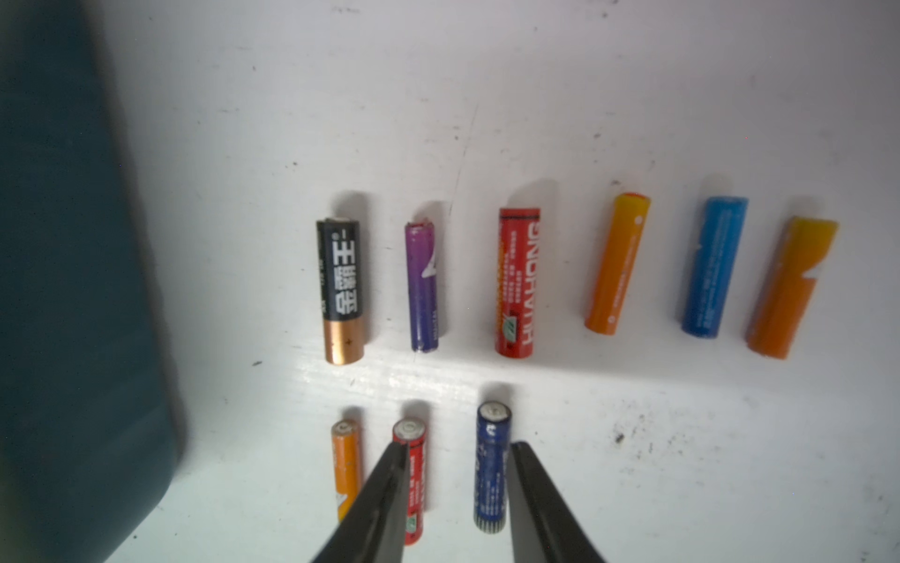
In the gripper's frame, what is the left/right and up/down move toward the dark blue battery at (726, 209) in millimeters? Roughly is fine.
82 mm to the right and 63 mm up.
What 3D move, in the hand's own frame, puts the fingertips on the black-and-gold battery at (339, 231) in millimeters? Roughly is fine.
36 mm to the left, 56 mm up and 34 mm forward.
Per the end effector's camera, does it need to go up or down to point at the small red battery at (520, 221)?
Up.
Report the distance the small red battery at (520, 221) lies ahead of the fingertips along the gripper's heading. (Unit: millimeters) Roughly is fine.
31 mm.
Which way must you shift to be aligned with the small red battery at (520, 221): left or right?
Right.
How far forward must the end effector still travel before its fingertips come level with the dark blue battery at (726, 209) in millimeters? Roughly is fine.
31 mm.
